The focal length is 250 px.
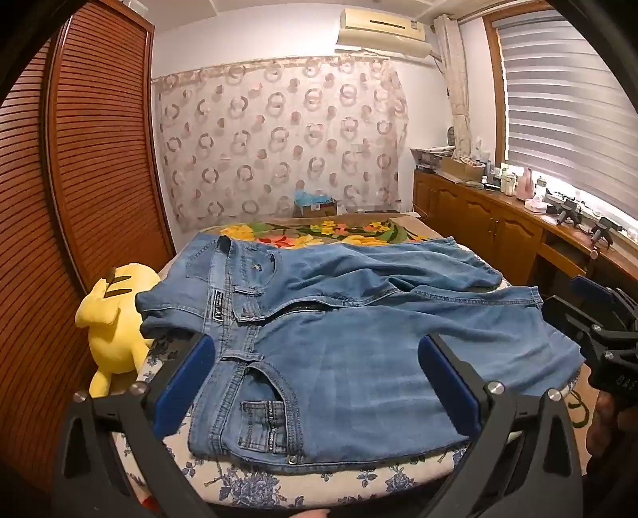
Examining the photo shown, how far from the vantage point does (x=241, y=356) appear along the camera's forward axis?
0.934 ft

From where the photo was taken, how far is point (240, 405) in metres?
0.229

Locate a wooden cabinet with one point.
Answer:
(498, 223)

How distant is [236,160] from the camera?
1.954 m

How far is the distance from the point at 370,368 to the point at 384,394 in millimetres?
41

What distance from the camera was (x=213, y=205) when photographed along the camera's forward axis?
2.100 meters

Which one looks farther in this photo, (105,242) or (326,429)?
(105,242)

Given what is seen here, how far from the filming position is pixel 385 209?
2.328 metres

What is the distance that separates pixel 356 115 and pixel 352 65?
0.510 m

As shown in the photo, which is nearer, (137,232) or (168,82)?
(137,232)

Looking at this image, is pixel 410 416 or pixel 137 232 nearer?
pixel 410 416

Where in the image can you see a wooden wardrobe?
(79, 179)

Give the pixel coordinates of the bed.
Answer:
(255, 481)

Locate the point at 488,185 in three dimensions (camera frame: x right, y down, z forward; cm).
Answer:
(132.3, -61.5, 147.7)

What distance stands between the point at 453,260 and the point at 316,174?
187.7 cm

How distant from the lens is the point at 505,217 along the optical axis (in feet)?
3.886

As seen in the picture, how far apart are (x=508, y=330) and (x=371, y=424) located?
275mm

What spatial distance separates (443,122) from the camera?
2.000m

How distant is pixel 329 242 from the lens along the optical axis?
129.5 centimetres

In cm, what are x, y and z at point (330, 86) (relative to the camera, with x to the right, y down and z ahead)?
(12.2, -158.1, 175.3)

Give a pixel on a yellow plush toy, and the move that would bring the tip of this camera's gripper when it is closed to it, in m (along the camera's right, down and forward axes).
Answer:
(116,318), offset (-0.502, 0.100, 0.324)

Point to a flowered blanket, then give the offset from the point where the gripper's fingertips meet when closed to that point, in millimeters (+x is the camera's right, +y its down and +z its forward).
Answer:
(319, 232), offset (18, -219, 1271)
